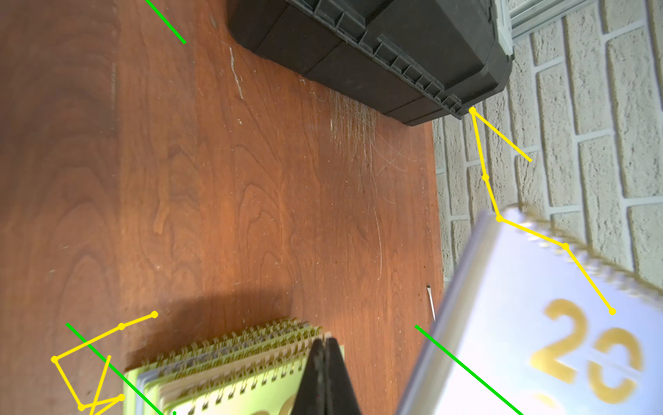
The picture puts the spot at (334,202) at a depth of 33 cm.
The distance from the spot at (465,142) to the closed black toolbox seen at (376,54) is 41 cm.
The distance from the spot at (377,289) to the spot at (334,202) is 16 cm.
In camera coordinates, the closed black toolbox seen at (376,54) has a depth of 26 cm.
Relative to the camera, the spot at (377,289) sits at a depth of 38 cm.
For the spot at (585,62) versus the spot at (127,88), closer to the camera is the spot at (127,88).
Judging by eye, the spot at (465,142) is 56 cm from the camera.
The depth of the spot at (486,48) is 29 cm.
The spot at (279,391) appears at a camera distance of 19 cm.
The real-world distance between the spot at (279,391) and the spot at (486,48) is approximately 42 cm.
